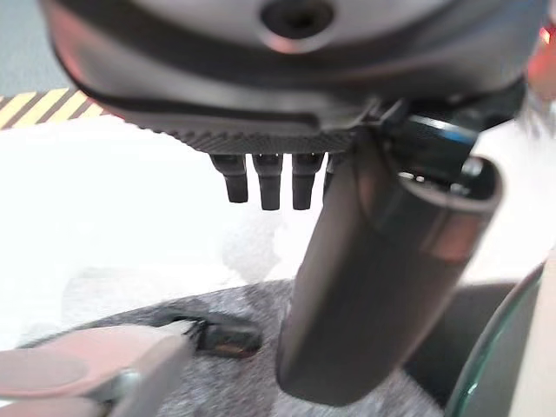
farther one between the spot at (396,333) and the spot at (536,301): spot at (536,301)
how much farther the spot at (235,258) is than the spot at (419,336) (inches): 18.6
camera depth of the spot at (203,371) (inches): 18.8
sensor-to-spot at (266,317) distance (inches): 20.2
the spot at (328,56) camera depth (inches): 1.8
